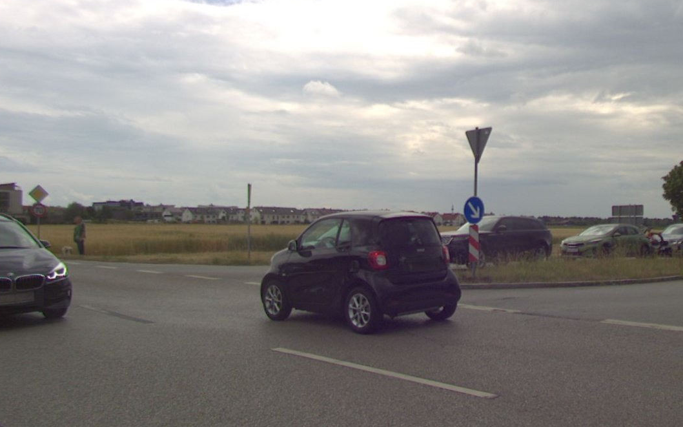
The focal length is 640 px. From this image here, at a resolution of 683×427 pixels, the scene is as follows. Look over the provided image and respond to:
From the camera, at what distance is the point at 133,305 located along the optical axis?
1197 cm

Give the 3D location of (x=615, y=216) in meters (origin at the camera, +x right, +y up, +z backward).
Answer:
(16.10, -0.16, -35.97)

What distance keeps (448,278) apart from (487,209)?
6369 mm

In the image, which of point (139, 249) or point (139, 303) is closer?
point (139, 303)

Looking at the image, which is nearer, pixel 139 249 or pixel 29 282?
pixel 29 282

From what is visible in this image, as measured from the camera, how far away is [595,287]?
13408 mm

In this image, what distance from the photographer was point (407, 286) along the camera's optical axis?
7501mm

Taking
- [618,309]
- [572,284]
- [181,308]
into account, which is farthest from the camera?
[572,284]

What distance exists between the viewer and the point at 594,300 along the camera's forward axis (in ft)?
35.6

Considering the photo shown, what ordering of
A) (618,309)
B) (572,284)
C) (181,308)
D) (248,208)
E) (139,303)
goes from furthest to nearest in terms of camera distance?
(248,208) > (572,284) > (139,303) > (181,308) > (618,309)

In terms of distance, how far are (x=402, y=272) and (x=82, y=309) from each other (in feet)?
22.0

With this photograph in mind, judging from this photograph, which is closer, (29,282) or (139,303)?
(29,282)

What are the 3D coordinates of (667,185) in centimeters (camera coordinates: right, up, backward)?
(2936, 239, -5451)

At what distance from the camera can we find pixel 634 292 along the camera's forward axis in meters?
12.2

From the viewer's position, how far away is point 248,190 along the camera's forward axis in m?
23.9

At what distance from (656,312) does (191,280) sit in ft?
37.5

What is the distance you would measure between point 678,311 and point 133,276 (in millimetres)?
14053

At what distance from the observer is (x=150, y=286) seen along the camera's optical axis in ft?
51.0

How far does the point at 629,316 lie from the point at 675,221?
42.6 meters

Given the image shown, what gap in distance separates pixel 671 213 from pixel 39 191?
5040 centimetres

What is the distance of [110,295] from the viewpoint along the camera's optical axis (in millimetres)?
13846

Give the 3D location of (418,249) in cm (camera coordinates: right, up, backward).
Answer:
(90, -41, -737)

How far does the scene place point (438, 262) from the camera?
7382mm
